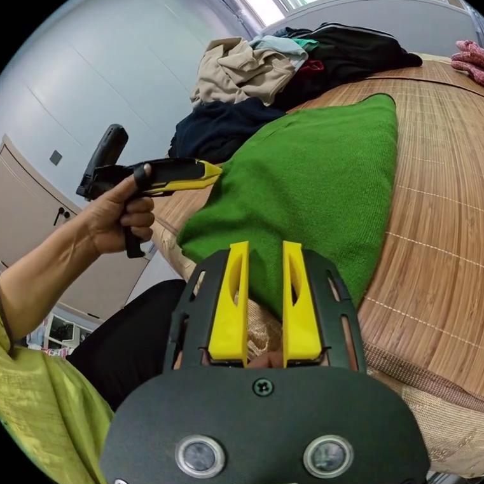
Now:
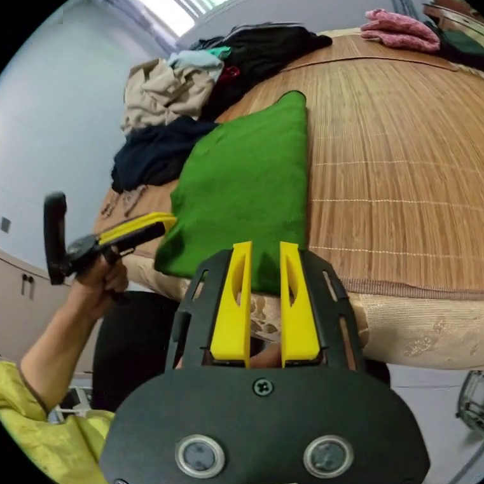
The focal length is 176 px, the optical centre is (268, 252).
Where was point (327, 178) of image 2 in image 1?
[410, 208]
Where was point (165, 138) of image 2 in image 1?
[229, 117]
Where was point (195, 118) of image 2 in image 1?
[266, 104]
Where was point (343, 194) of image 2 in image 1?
[427, 237]
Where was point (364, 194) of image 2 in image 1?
[452, 245]
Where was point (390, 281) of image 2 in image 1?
[447, 379]
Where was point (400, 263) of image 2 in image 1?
[467, 358]
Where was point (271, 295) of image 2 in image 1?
hidden
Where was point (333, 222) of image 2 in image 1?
[406, 272]
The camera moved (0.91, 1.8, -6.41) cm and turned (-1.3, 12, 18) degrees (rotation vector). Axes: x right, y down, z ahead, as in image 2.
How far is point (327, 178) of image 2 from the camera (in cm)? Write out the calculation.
Same point in image 1: (410, 208)
Lens distortion: too large to triangulate
Depth by eye ≈ 24.0 cm
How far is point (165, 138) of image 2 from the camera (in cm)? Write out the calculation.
Same point in image 1: (229, 117)
Lens distortion: too large to triangulate
Depth by eye ≈ 46.8 cm
